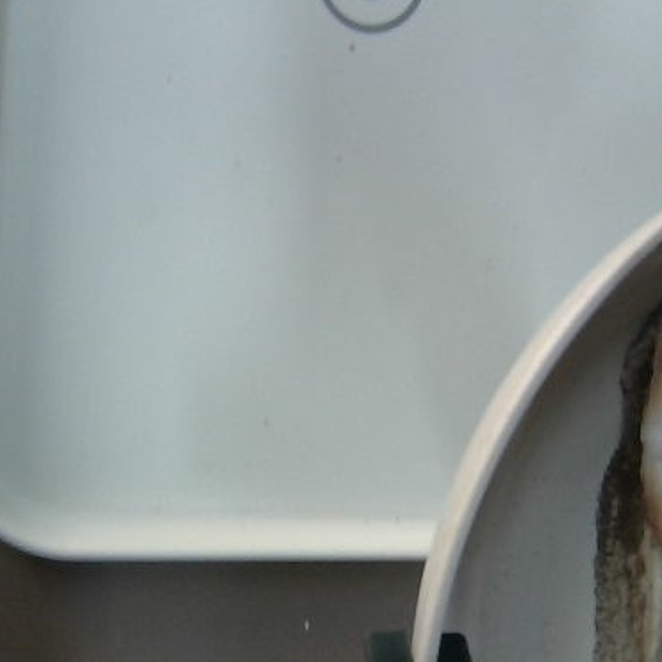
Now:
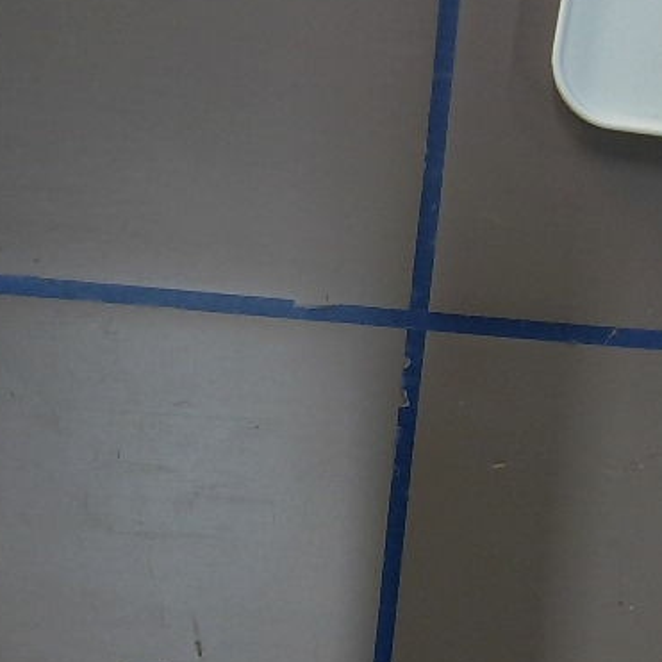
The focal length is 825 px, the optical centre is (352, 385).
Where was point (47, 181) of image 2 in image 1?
out of view
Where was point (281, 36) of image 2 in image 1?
out of view
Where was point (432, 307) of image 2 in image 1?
out of view
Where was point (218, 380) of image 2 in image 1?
out of view
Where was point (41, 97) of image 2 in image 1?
out of view
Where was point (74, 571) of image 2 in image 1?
out of view
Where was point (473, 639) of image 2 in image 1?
out of view
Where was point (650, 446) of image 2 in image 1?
out of view
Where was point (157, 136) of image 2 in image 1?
out of view
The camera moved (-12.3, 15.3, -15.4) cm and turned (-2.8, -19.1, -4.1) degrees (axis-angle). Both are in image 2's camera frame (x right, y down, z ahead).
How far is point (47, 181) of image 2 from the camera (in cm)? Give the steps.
Match in image 1: out of view, so can't triangulate
Depth ≈ 42.0 cm
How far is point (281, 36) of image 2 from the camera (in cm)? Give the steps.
Match in image 1: out of view, so can't triangulate
Depth ≈ 40.5 cm
